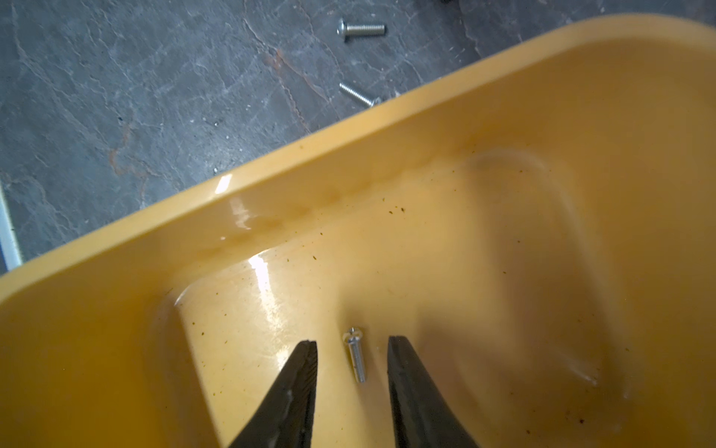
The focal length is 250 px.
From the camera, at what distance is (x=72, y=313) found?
0.089 m

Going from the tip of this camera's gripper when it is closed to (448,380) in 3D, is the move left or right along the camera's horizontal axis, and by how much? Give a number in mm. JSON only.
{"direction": "right", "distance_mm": 46}

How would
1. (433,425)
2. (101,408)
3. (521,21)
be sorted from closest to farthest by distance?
(433,425) < (101,408) < (521,21)

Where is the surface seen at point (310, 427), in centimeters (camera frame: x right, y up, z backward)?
(-1.4, -6.7, -8.5)

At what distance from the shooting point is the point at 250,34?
0.136 metres

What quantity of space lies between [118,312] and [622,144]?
0.209 m

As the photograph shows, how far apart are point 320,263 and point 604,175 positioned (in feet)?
0.420

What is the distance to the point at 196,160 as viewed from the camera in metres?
0.136

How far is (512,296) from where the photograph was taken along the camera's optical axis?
0.402ft

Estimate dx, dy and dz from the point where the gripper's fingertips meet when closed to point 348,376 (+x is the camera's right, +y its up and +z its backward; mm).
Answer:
(-3, -24, -31)

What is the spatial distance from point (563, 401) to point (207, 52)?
0.809 feet

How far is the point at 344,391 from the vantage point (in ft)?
0.412

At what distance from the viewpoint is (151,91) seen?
138 millimetres

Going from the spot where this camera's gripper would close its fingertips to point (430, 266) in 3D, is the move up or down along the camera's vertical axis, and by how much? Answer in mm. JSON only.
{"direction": "up", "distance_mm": 28}

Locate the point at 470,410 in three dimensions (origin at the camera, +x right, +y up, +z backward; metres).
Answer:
(0.057, -0.088, -0.122)

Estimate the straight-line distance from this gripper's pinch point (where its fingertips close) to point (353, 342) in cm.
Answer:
2.9

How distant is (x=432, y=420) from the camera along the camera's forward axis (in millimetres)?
62

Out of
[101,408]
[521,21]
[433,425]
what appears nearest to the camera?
[433,425]

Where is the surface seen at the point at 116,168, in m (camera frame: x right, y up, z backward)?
(-0.130, 0.025, -0.138)

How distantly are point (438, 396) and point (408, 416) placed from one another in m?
0.010

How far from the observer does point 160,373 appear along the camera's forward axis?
0.125 meters

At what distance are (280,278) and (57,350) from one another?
0.264 ft

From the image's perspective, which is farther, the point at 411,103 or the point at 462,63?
the point at 462,63

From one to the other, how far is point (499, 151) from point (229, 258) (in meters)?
0.144

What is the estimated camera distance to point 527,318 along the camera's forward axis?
122 mm

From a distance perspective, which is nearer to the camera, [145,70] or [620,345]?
[620,345]
